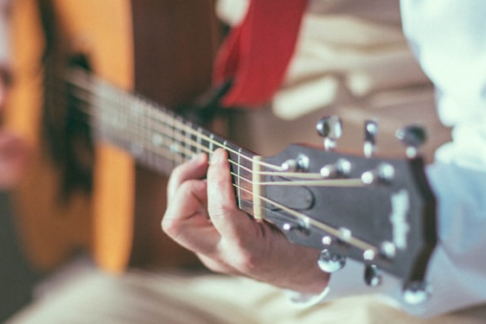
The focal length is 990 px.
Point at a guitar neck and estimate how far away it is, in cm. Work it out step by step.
Position in the image: (288, 185)
Endpoints: (73, 97), (433, 242)
Size in pixels = √((433 − 73)² + (242 − 97)²) = 388 px
True size ≈ 23.3 cm
Depth = focal length × true size ÷ size in pixels = 990 × 23.3 ÷ 388 = 59.5 cm
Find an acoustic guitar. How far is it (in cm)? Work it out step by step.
Position in the image: (142, 133)
Endpoints: (14, 22), (422, 278)
Size in pixels = √((422 − 14)² + (278 − 22)²) = 482 px
True size ≈ 42.3 cm
Depth = focal length × true size ÷ size in pixels = 990 × 42.3 ÷ 482 = 86.9 cm
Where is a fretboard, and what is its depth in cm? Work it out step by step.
Position in the image: (154, 130)
Endpoints: (67, 80), (251, 179)
Size in pixels = √((251 − 67)² + (179 − 80)²) = 209 px
True size ≈ 16.9 cm
Depth = focal length × true size ÷ size in pixels = 990 × 16.9 ÷ 209 = 80.1 cm
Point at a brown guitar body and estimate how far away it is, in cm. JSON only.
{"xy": [124, 54], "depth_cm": 86.0}
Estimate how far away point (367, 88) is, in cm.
76.5
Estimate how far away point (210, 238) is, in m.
0.627
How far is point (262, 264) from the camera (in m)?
0.623
